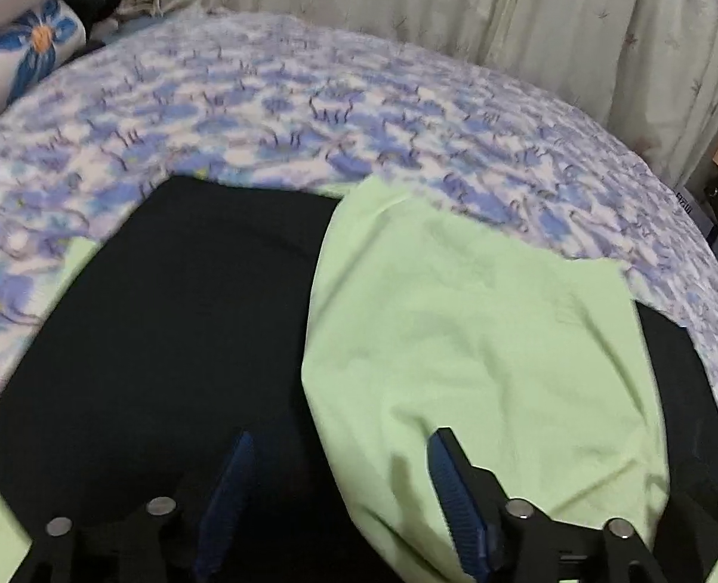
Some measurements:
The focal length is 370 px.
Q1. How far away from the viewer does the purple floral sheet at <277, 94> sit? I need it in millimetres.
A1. 415 millimetres or so.

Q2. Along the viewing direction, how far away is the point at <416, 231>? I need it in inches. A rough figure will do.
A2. Close to 8 inches.

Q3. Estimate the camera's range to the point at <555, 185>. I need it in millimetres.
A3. I'd estimate 438 millimetres.

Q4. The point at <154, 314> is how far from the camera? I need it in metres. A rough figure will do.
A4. It's 0.16 metres away.

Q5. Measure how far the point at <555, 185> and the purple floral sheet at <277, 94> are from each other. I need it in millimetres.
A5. Somewhere around 380 millimetres.

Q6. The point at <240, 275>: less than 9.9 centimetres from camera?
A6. No.

